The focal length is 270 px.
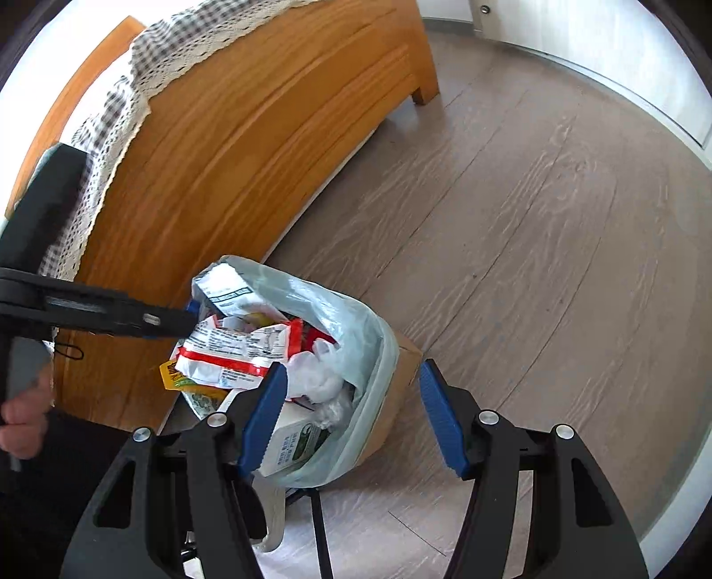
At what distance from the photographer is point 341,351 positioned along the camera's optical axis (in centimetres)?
23.5

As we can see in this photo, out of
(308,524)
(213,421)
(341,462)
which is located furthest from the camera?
(308,524)

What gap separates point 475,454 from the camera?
0.200ft

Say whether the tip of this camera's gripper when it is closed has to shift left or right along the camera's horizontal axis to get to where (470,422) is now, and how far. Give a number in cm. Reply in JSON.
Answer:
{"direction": "right", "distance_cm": 3.5}

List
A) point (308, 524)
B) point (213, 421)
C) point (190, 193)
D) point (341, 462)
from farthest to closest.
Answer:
point (308, 524) > point (190, 193) > point (341, 462) > point (213, 421)

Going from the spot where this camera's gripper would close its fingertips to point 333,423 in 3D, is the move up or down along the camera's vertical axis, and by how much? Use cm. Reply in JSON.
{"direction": "down", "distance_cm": 8.8}

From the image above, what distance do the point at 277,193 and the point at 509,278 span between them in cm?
40.0

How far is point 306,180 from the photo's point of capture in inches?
17.87

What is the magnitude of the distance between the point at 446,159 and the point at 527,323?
341 mm

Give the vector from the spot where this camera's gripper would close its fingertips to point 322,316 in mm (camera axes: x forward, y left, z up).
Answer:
(122, 30, 17)

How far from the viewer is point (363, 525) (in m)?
0.35

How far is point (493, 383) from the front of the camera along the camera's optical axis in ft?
1.15

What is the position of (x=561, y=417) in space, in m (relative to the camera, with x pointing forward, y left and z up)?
(0.291, -0.310, -0.182)

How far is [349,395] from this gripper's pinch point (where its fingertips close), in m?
0.15

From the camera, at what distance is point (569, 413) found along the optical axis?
286 millimetres

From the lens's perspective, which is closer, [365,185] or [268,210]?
[268,210]

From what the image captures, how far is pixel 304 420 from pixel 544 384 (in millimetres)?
338

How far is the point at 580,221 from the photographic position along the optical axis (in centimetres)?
34.3

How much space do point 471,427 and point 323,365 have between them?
0.19 meters

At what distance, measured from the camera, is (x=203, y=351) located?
0.805ft

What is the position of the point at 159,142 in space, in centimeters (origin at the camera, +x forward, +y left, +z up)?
(22.9, 23.5, 18.5)

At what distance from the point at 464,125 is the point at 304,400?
0.60m

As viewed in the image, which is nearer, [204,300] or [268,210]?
[204,300]

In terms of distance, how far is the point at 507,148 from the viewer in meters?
0.43

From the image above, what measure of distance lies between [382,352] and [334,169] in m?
0.39

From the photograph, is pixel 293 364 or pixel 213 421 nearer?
pixel 213 421

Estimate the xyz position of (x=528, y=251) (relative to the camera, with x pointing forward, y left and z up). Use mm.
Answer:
(372, -281, 71)
